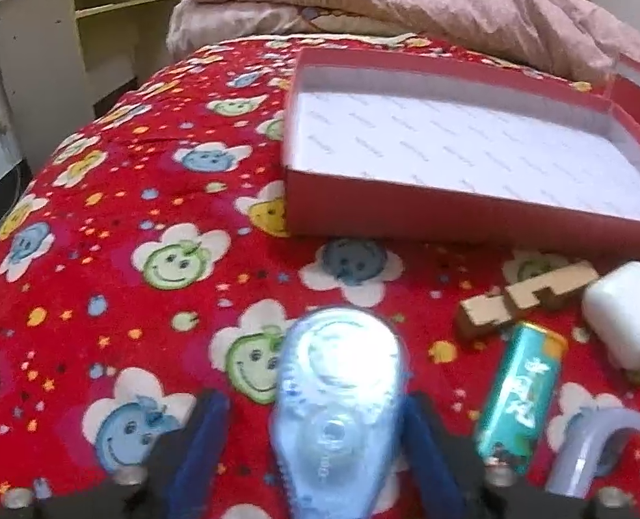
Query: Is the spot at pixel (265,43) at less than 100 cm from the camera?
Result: yes
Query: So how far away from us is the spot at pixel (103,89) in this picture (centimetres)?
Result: Somewhere near 159 cm.
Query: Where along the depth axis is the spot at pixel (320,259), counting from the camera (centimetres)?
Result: Maybe 16 cm.
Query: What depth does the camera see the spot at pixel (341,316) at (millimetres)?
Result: I'd say 129 mm.
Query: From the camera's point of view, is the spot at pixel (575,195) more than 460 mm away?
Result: no
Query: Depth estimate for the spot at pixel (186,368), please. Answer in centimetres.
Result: Roughly 13 cm from the viewpoint.
